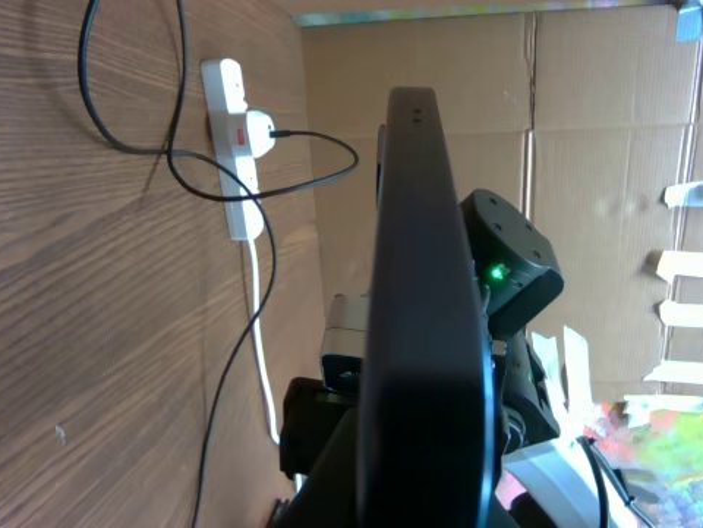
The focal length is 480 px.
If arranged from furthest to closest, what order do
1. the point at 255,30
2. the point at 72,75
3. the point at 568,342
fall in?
1. the point at 568,342
2. the point at 255,30
3. the point at 72,75

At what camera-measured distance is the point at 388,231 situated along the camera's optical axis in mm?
74

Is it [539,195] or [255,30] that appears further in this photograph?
[539,195]

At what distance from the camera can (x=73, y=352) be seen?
33.8 centimetres

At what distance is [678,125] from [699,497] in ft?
2.943

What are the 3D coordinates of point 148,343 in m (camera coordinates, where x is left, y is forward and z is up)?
(0.175, 0.423, -0.069)

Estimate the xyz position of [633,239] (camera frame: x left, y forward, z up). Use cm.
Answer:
(-59.6, 96.2, 5.1)

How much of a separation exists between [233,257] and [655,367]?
3.177 ft

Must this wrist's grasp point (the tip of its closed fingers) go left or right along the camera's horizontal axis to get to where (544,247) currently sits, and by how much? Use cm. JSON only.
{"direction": "right", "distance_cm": 10.1}

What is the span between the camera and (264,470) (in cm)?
68.1

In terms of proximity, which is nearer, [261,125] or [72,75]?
[72,75]

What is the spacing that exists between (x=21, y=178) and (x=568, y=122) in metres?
0.921

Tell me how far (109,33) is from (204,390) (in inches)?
13.59

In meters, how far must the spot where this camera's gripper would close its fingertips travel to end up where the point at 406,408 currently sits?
0.046

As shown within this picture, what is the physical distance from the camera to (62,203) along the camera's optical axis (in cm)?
33.1

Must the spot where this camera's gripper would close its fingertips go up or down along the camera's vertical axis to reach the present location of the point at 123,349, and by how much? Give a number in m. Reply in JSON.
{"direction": "down", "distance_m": 0.034}

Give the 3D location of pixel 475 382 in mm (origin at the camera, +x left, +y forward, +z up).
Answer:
(-14, 52, -13)

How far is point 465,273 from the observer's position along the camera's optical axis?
65 millimetres

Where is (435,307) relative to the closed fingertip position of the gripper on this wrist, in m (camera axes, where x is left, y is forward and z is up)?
(-0.005, -0.035, 0.028)

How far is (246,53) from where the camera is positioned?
2.171 ft

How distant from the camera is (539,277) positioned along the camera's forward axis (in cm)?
24.4

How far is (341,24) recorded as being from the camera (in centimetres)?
93.7

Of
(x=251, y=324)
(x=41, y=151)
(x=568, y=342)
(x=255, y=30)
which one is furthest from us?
(x=568, y=342)

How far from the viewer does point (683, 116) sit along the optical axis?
35.17 inches

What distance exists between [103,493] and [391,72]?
2.779 feet

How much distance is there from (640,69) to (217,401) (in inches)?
37.51
